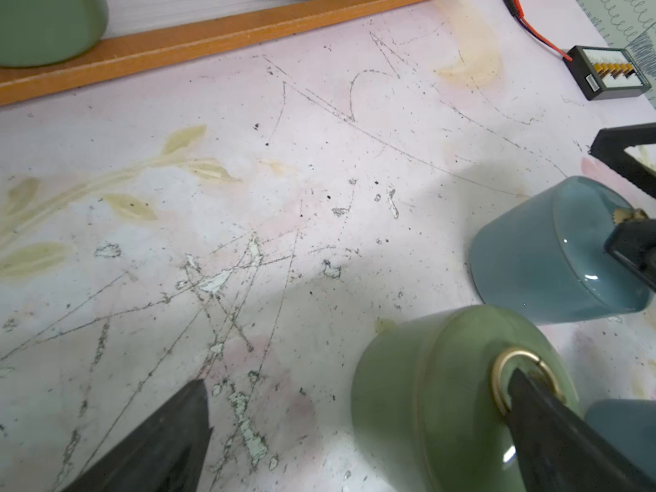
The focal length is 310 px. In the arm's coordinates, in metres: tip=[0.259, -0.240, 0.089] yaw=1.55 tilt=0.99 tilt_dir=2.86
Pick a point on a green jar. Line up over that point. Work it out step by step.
Green jar: at (12, 6)
Spot straight below the gripper: (307, 394)
Offset right in the picture ≈ -0.140 m
Offset up in the picture ≈ 0.127 m
Picture right, in the arm's axes = (cos(yaw), sin(yaw)) = (cos(1.55), sin(1.55)) = (0.021, 1.000)
Picture up, in the arm's axes = (-sin(yaw), cos(yaw)) = (-1.000, 0.021)
Move = offset right × picture right + offset up × picture up = -0.140 × (0.021, 1.000) + 0.127 × (-1.000, 0.021) = (-0.130, -0.137) m
Target = tip + move = (0.259, -0.240) + (-0.130, -0.137) = (0.129, -0.377) m
Distance to move = √((-0.130)² + (-0.137)²) = 0.189 m
Already lined up (within 0.02 m)? 0.189 ≥ 0.02, so no
